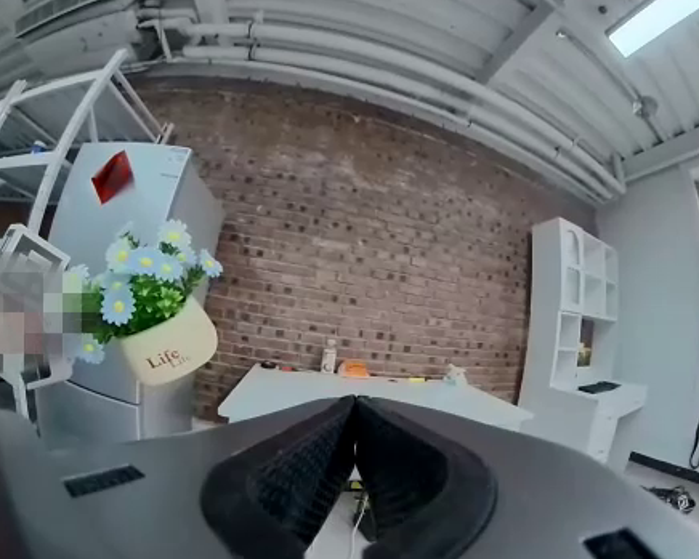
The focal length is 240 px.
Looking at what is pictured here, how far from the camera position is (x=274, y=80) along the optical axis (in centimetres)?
137.3

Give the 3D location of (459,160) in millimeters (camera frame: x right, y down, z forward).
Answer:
(797, -876, 1583)

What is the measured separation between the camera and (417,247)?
4.761 feet

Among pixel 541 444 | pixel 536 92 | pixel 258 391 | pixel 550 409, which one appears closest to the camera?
pixel 541 444

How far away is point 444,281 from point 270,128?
1458mm

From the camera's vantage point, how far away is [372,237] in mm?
1404

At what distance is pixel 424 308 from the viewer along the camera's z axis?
4.664 feet

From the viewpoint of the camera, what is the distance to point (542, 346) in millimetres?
1340

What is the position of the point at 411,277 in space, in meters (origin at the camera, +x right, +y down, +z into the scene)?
(0.370, -0.010, 1.425)

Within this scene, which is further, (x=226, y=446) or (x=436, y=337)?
(x=436, y=337)

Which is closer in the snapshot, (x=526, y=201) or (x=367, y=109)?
(x=367, y=109)

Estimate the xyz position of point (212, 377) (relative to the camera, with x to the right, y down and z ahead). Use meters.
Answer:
(-0.744, 0.524, 1.166)

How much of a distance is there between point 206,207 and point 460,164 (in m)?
1.65

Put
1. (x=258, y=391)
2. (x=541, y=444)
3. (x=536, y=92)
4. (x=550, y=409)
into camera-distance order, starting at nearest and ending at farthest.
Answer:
(x=541, y=444) < (x=258, y=391) < (x=550, y=409) < (x=536, y=92)

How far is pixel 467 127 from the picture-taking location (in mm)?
1487

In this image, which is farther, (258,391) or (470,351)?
(470,351)

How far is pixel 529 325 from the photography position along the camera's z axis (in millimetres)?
1487

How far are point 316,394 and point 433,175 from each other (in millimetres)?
1498

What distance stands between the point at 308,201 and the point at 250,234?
0.38 meters

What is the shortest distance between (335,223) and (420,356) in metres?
0.94

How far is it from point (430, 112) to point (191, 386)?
7.598 ft

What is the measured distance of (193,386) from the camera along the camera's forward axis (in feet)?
3.58

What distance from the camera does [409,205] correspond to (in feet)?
4.82
